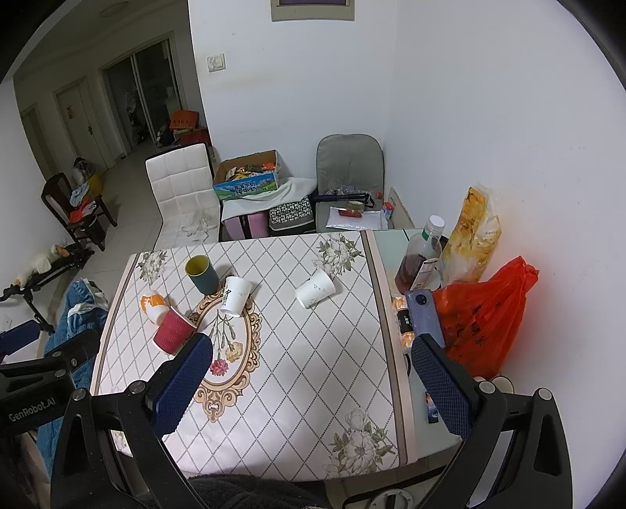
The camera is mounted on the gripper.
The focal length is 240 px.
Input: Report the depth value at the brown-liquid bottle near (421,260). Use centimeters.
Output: 48.4
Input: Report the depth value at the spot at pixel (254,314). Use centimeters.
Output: 55.7
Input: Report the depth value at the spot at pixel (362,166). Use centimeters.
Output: 110.1
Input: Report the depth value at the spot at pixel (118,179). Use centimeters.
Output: 252.2
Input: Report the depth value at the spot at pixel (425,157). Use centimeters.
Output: 72.9
